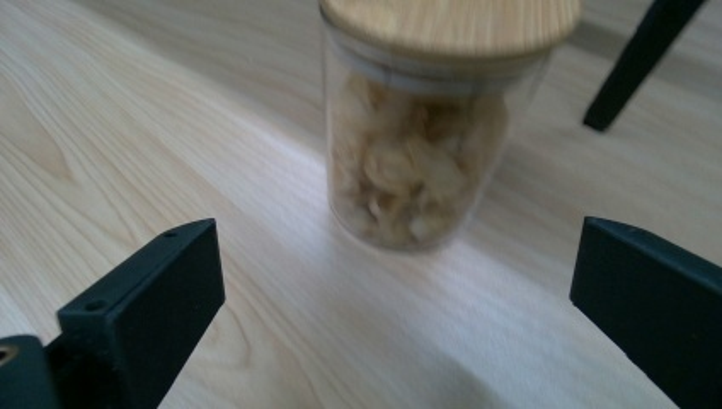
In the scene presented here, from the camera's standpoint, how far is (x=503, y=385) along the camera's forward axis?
0.392 ft
